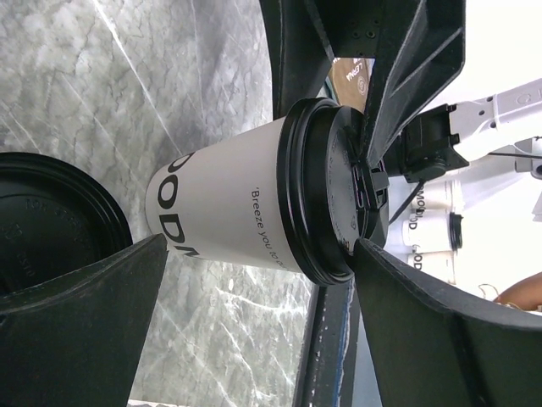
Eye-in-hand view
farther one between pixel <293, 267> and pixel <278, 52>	pixel <278, 52>
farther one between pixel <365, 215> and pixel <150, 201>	pixel <150, 201>
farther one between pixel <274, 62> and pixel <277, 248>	pixel <274, 62>
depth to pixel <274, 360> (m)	0.30
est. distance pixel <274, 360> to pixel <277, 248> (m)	0.20
